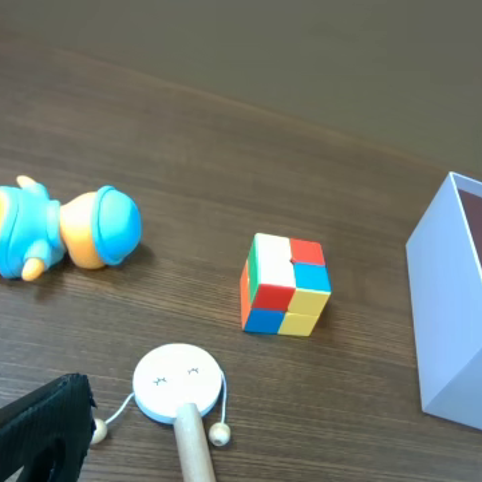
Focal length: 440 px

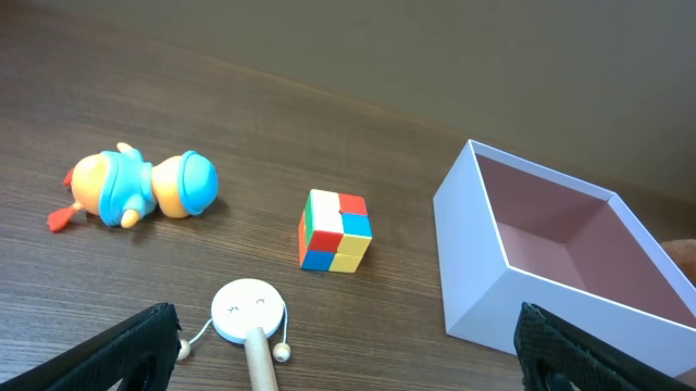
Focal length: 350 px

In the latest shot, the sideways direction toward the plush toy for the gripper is left.
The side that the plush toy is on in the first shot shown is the left.
